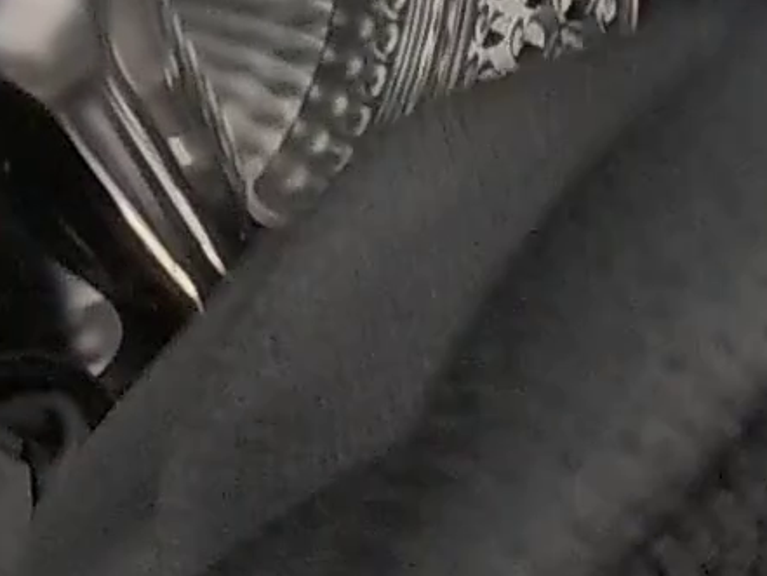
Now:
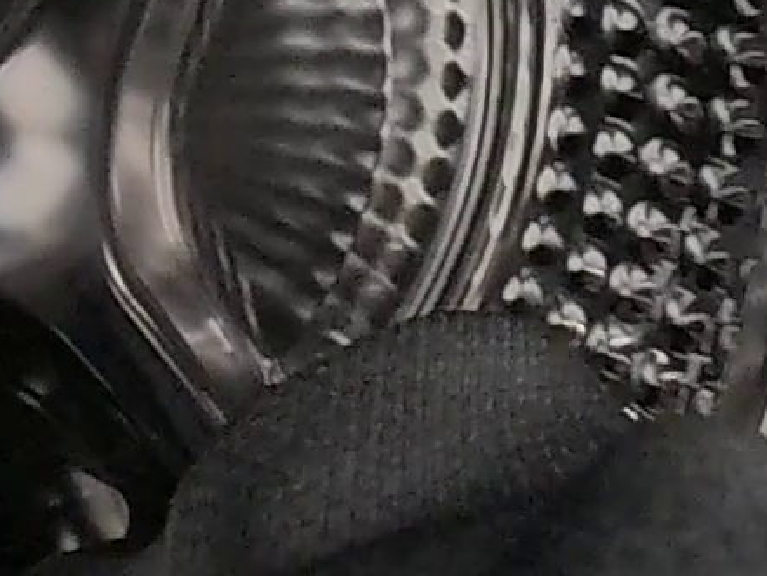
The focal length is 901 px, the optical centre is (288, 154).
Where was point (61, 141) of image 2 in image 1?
out of view
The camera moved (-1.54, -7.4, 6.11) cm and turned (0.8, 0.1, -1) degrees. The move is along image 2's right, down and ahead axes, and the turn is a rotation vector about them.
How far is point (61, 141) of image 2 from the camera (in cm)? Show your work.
Same point in image 1: out of view, so can't triangulate
Estimated depth ≈ 31.0 cm
